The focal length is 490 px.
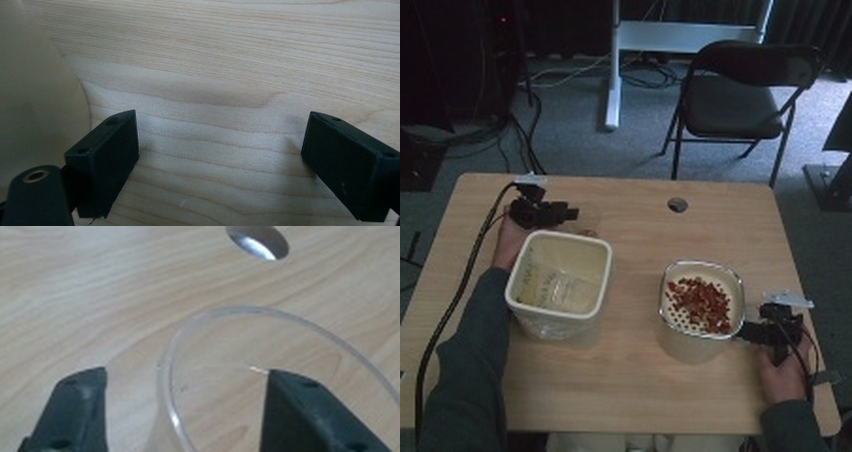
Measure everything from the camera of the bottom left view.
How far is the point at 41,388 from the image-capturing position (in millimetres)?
209

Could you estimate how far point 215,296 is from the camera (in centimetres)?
30.0

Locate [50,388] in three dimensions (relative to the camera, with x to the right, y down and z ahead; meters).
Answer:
(-0.068, 0.022, 0.211)

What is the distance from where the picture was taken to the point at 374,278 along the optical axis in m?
0.383

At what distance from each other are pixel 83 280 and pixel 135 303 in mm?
31

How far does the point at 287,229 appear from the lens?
0.389 metres

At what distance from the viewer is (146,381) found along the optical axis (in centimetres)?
23.4

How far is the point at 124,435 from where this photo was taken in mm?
208

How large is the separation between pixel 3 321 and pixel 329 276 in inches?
9.12

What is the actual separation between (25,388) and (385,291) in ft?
0.901

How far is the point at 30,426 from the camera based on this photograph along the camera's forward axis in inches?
7.63

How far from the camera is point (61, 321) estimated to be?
24.1 centimetres

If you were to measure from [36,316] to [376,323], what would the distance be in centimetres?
22.5

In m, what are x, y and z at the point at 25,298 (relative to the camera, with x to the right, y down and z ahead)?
(-0.089, -0.021, 0.243)

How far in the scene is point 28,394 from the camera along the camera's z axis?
0.204 metres

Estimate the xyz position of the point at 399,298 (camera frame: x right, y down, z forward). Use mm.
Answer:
(142, -28, 375)
